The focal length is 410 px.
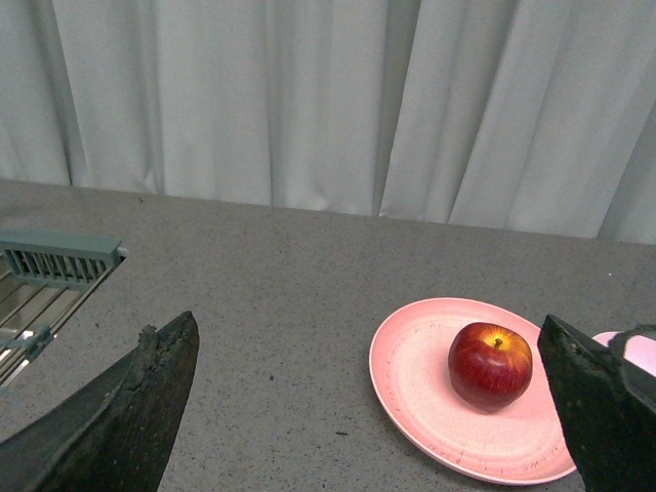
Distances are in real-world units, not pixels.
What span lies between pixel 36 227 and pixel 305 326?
19.55 inches

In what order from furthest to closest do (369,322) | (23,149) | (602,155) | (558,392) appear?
(23,149)
(602,155)
(369,322)
(558,392)

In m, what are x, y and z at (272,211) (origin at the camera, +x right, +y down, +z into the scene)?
(-0.100, -0.074, 0.742)

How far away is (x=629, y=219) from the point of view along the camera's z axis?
725 mm

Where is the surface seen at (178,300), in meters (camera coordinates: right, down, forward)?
(-0.193, 0.063, 0.531)

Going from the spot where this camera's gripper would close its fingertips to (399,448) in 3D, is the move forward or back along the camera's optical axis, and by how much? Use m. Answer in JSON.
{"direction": "forward", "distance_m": 0.276}

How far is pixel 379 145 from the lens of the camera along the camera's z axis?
691 mm

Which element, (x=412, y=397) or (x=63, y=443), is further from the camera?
(x=412, y=397)

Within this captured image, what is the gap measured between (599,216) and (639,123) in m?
0.163

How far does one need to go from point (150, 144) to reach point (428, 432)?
662 mm

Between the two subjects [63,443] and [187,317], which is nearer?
[63,443]

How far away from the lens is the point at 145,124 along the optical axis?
722 millimetres

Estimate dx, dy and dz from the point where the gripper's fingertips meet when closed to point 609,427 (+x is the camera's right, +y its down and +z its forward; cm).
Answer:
(4.3, 1.5, -2.5)

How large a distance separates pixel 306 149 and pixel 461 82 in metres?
0.266

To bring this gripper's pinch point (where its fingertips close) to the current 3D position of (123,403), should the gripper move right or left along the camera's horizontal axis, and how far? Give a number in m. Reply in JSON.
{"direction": "left", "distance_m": 0.045}

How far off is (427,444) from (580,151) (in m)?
0.538

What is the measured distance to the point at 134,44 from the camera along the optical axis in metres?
0.649

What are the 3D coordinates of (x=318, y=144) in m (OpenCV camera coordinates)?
(-0.016, -0.183, 0.692)

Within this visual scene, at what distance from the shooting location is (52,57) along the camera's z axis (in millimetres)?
681

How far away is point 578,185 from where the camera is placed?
0.677 meters

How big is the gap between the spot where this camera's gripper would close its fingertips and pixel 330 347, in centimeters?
38.6

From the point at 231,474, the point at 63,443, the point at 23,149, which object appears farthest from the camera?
the point at 23,149

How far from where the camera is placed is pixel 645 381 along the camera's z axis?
74 millimetres

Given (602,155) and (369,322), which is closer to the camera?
(369,322)

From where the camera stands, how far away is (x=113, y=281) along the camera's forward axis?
22.03 inches

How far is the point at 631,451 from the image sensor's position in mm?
72

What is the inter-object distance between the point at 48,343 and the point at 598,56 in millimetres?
810
